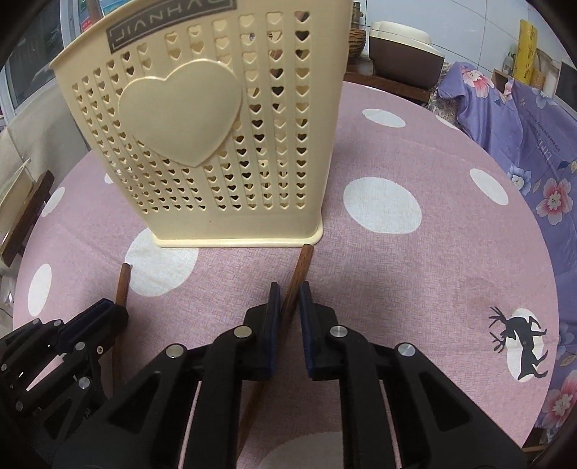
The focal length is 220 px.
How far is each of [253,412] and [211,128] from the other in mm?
138

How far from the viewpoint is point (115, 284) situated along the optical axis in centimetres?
13.1

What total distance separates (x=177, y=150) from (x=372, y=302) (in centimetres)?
13.6

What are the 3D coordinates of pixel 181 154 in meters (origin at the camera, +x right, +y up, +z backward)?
(-0.049, 0.036, -0.089)

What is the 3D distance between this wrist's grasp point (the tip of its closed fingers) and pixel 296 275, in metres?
0.012

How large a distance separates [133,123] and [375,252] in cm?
16.2

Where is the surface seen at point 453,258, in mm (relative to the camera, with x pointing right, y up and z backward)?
(129, -20, -139)

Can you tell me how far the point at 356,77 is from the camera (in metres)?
0.498

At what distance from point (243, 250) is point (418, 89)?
66.5cm

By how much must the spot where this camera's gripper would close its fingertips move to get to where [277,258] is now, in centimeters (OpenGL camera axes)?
(-0.9, 2.0, -1.6)

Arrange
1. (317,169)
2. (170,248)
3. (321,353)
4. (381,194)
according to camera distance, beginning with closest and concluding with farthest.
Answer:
(321,353) → (317,169) → (170,248) → (381,194)

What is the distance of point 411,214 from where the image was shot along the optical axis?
0.167 m

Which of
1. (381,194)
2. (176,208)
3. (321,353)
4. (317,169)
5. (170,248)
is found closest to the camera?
(321,353)

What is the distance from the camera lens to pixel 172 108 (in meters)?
0.069

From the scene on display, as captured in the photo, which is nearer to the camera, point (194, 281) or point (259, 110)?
point (259, 110)

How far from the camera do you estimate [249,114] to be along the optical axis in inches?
2.99

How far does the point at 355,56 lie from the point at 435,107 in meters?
0.323

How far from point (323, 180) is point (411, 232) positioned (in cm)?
9.4

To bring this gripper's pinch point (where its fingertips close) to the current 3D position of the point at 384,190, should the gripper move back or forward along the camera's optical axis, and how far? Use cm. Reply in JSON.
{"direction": "forward", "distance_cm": 5.5}

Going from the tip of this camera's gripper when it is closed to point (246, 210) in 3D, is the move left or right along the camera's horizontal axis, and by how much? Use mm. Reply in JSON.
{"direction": "left", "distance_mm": 25}

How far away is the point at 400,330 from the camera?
0.368 feet

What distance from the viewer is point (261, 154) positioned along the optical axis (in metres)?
0.094

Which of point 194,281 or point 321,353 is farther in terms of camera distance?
point 194,281

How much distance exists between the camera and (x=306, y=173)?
10.3 centimetres

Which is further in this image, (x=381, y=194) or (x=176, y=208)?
(x=381, y=194)

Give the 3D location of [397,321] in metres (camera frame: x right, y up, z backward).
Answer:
(0.066, -0.054, -0.116)

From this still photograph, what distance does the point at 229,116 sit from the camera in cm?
7.5
